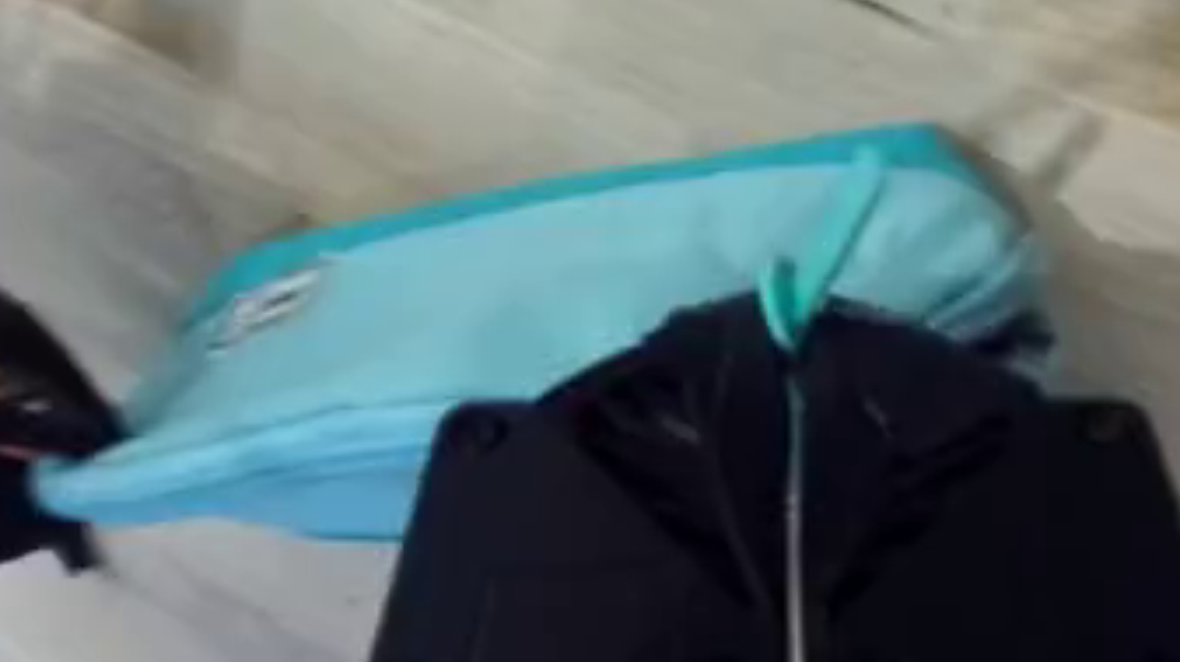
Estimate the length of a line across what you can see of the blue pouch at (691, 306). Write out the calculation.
True size: about 19.8 cm
Opposite edges: (131, 436), (1025, 230)
Apparent size = sqrt((1025 - 131)^2 + (436 - 230)^2) = 917 px
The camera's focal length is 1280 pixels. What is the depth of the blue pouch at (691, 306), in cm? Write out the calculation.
Depth = focal length * true size / apparent size = 1280 * 19.8 / 917 = 27.6 cm
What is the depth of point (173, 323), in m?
0.372
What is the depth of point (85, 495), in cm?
26.9
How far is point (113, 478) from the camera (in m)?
0.266
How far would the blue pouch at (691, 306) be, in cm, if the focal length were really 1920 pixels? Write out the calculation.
Depth = focal length * true size / apparent size = 1920 * 19.8 / 917 = 41.5 cm
